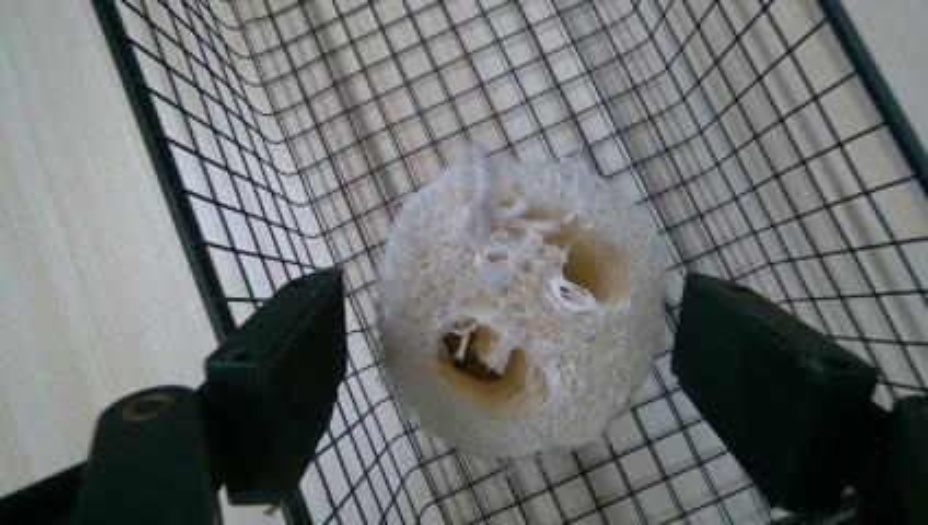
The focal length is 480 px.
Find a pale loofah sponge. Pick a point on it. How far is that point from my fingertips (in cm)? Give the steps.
Where the fingertips would meet: at (500, 290), depth ≈ 11.2 cm
Pale loofah sponge: at (519, 311), depth ≈ 9.4 cm
Ahead = object depth − fingertip depth = 9.4 − 11.2 = -1.8 cm
Right of the fingertips ≈ 0.2 cm
Down from the fingertips ≈ 0.3 cm
Total distance = √(ahead² + right² + down²) = √((-1.8)² + 0.2² + 0.3²) = 1.8 cm
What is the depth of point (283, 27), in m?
0.19
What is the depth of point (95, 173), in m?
0.19
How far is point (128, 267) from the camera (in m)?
0.19
